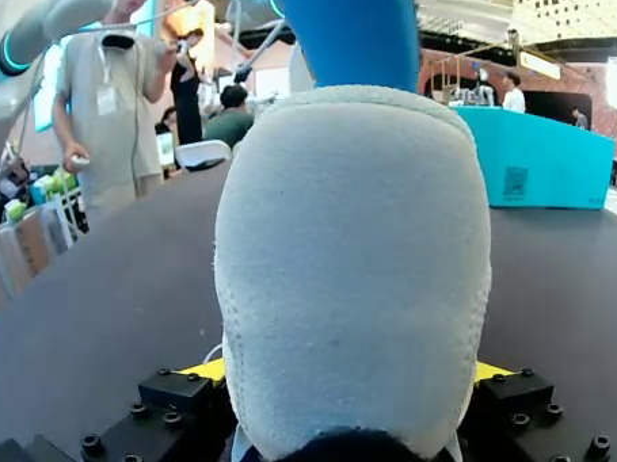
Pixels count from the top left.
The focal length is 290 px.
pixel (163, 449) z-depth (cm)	5
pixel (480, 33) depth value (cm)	466
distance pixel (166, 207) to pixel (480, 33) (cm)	760
